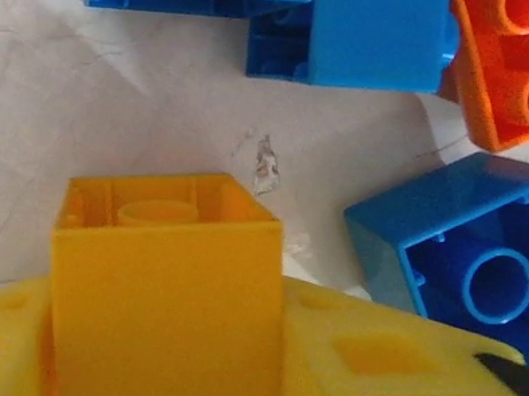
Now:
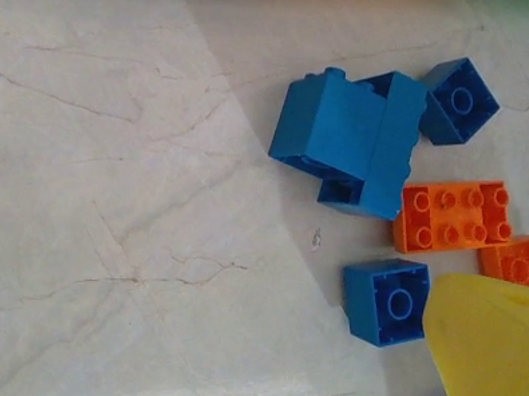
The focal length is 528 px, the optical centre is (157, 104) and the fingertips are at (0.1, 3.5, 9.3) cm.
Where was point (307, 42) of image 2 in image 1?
out of view
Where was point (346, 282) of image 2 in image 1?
[360, 250]
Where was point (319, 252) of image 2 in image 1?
[280, 188]
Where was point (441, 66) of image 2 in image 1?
out of view
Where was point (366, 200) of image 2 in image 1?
[329, 54]
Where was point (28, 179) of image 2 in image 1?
out of view
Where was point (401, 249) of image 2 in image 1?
[483, 141]
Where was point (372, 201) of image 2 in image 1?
[352, 52]
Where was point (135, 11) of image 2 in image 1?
out of view
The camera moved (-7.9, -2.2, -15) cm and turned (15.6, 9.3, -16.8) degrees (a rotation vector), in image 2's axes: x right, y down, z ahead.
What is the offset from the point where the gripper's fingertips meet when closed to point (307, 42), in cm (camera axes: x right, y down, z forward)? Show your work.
In image 1: out of view, so can't triangulate
Estimated depth ≈ 26.0 cm
Right of the camera = (x − centre x) × depth / focal length = (307 − 157) × 26.0 / 528 = 7.4 cm
Down from the camera = (y − centre y) × depth / focal length = (42 − 104) × 26.0 / 528 = -3.1 cm
From the fingertips = (right, down, depth) − fingertips = (7.4, -3.1, 26.0) − (0.1, 3.5, 9.3) = (7.3, -6.6, 16.7) cm
Is that point where the fingertips would close? no
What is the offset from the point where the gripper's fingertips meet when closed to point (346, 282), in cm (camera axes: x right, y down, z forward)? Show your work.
In image 1: (360, 250)
Lens distortion: small
With the camera's turn undone = (360, 250) rotated by (-15.6, -9.3, 16.8) degrees = (211, 457)
Parallax in y = 457 − 282 = 175 px
Pixels from centre = 457 − 104 = 353 px
Depth = (focal length × move down − pixels from centre × move ahead) / parallax = (528 × (-2.2) − 353 × (-15)) / 175 = (-1161.6 − (-5295)) / 175 = 4133.4 / 175 = 23.6 cm
Right of the camera = (x − centre x) × depth / focal length = (346 − 157) × 23.6 / 528 = 8.4 cm
Down from the camera = (y − centre y) × depth / focal length = (282 − 104) × 23.6 / 528 = 8.0 cm
From the fingertips = (right, down, depth) − fingertips = (8.4, 8.0, 23.6) − (0.1, 3.5, 9.3) = (8.3, 4.5, 14.3) cm
Is that point where the fingertips would close? no
